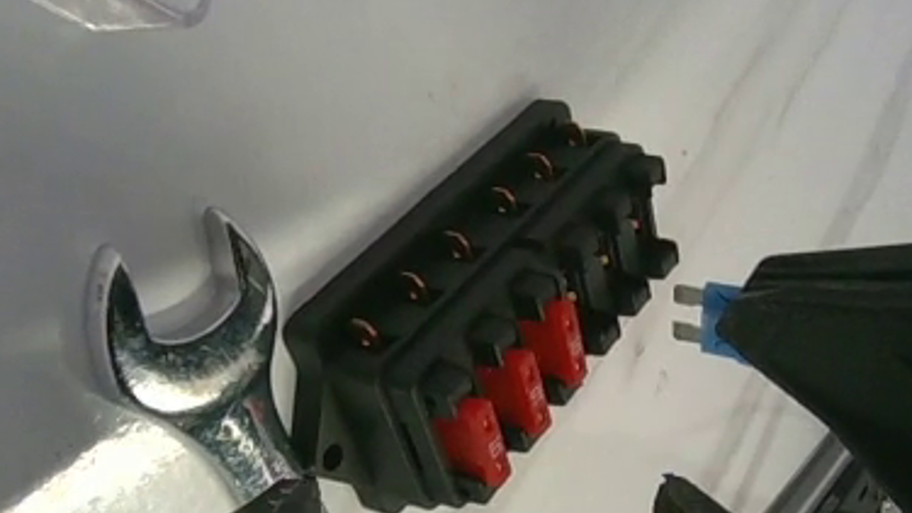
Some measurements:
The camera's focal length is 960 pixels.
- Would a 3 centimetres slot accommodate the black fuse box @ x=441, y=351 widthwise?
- no
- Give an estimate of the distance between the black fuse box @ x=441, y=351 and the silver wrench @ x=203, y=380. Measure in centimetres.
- about 4.3 centimetres
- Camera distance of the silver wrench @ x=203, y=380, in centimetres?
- about 16.2 centimetres
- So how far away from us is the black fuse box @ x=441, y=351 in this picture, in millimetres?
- about 178 millimetres
